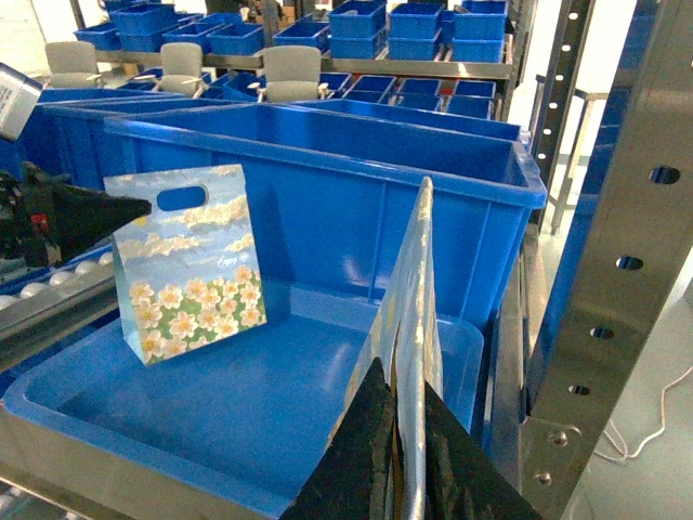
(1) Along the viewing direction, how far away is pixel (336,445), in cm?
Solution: 7.1
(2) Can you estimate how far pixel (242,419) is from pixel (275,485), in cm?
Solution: 6.7
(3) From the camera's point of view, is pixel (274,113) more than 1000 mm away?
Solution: no
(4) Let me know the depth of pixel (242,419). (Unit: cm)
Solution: 34.2
